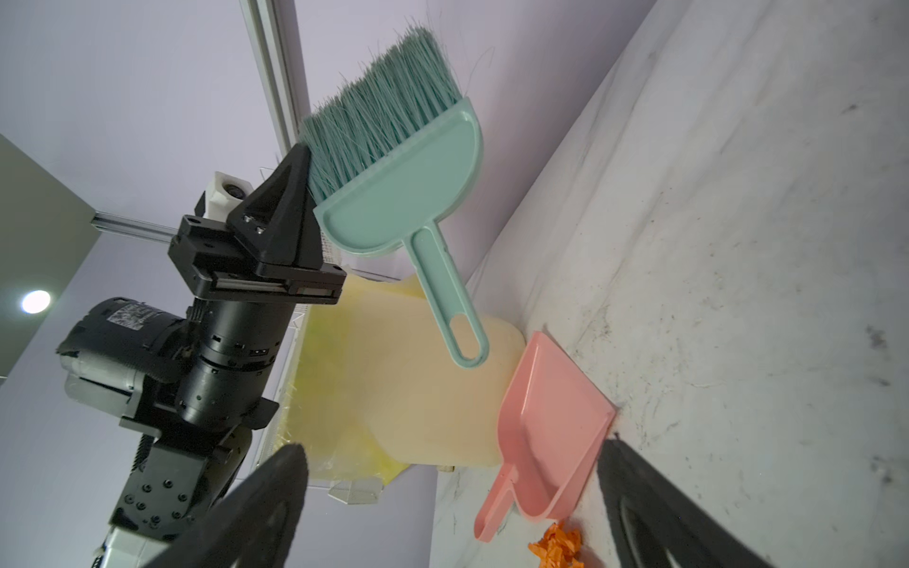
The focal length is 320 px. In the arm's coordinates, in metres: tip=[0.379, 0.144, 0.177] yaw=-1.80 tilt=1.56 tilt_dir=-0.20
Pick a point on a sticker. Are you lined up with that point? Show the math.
Sticker: at (129, 313)
Going straight down, the gripper lands at: (872, 530)
Error right in the picture ≈ -0.103 m
Error up in the picture ≈ 0.133 m
Picture right, in the arm's axes = (cos(yaw), sin(yaw)) = (cos(-1.80), sin(-1.80)) = (-0.227, -0.974)
Picture up, in the arm's axes = (-sin(yaw), cos(yaw)) = (0.974, -0.227)
Move = error right * picture right + error up * picture up = -0.103 * (-0.227, -0.974) + 0.133 * (0.974, -0.227) = (0.153, 0.070) m
Target = tip + move = (0.379, 0.144) + (0.153, 0.070) = (0.532, 0.214) m
Length of the move = sqrt(0.153^2 + 0.070^2) = 0.168 m
Lined up (within 0.02 m)? 0.168 >= 0.02, so no
